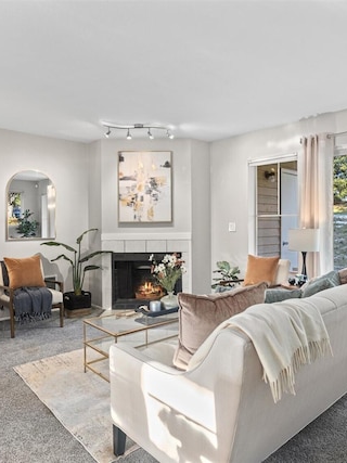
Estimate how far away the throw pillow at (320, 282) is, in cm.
246.7
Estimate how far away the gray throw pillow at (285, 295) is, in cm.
222.1
